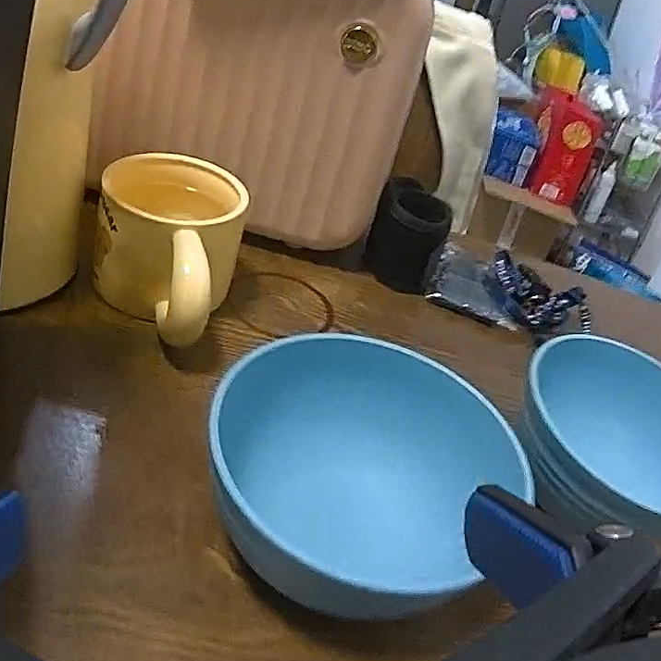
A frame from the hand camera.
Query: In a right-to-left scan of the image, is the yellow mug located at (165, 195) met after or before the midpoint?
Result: after
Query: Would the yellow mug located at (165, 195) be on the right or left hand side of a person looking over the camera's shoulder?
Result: left
